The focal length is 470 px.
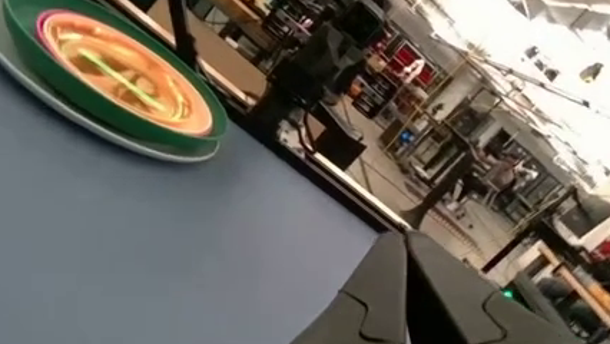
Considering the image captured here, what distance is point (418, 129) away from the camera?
473.3cm

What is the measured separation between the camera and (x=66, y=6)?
545 millimetres

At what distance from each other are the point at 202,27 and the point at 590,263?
10.655 feet

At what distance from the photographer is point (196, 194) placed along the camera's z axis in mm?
475

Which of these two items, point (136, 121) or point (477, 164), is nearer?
point (136, 121)

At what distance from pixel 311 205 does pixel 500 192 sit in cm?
426.3

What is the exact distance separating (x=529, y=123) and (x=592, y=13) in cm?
114.5

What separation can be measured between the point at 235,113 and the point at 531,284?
130.78 inches

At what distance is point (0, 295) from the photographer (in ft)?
0.835

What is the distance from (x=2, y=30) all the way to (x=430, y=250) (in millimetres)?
479

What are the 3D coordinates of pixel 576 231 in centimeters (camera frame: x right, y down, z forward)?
(214.5, 46.9, 351.1)

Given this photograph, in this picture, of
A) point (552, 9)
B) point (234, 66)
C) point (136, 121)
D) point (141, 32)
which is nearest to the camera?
point (136, 121)

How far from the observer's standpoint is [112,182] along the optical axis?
0.397 metres

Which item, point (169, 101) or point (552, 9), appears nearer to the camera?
point (169, 101)

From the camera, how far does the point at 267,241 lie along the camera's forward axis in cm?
49.2

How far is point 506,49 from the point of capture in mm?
4462

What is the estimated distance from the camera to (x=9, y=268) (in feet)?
0.889

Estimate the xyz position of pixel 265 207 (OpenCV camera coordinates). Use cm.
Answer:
(-4.5, 4.2, 56.1)

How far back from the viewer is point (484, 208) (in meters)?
4.529

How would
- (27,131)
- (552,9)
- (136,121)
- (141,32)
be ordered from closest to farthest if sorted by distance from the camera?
(27,131)
(136,121)
(141,32)
(552,9)

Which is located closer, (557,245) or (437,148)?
(557,245)

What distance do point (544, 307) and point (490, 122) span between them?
203.7 centimetres

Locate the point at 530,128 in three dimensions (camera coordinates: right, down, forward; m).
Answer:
(2.202, -0.428, 4.404)
